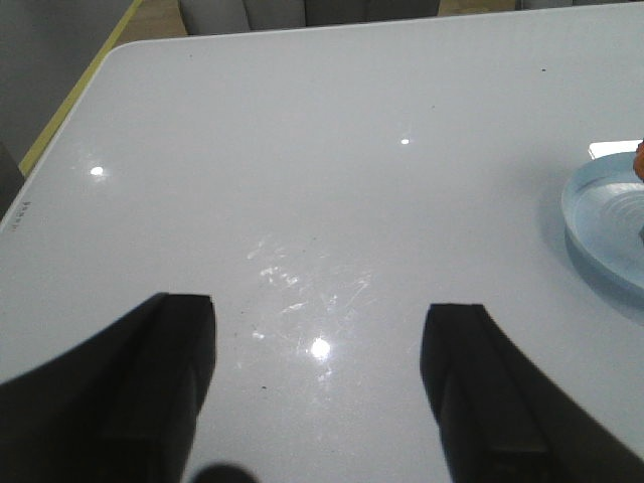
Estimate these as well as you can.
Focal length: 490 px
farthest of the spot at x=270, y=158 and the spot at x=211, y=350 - The spot at x=270, y=158
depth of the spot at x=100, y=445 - 3 inches
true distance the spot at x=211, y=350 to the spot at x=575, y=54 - 28 inches
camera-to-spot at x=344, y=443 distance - 13 inches
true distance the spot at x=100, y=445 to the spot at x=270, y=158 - 20 inches
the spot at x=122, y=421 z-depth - 3 inches
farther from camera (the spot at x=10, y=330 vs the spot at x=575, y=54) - The spot at x=575, y=54
